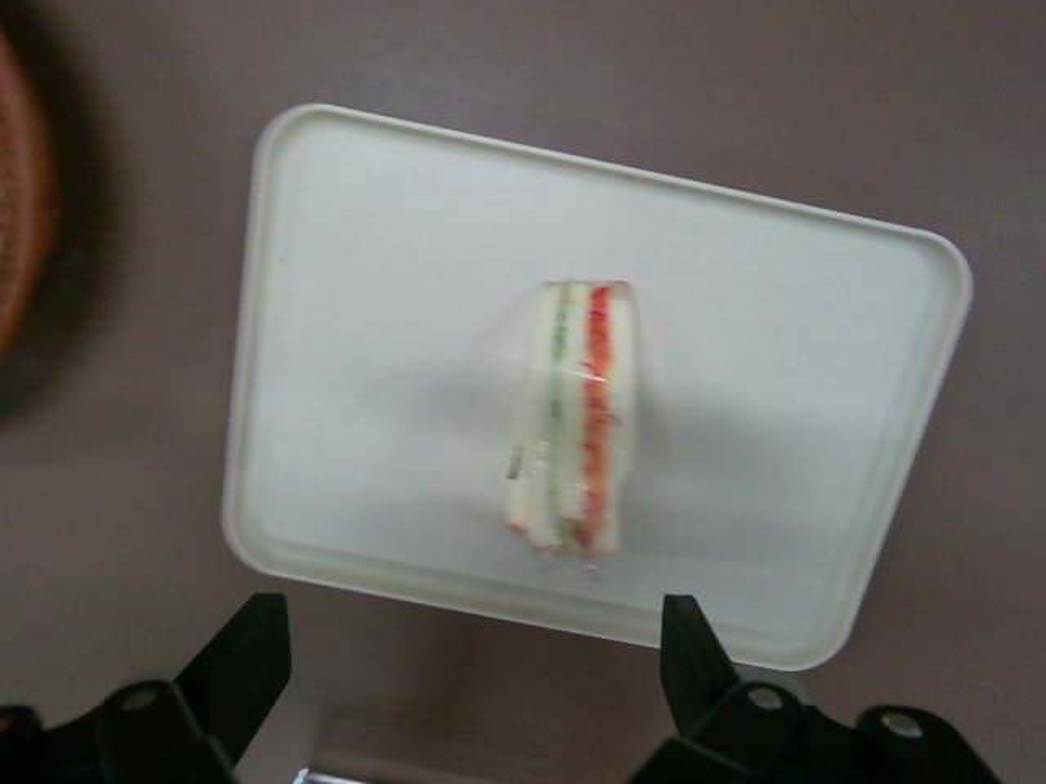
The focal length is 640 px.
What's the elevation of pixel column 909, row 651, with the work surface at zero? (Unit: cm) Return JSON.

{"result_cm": 0.0}

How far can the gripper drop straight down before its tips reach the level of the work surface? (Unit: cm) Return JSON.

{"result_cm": 20.3}

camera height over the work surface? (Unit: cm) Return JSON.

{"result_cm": 34.9}

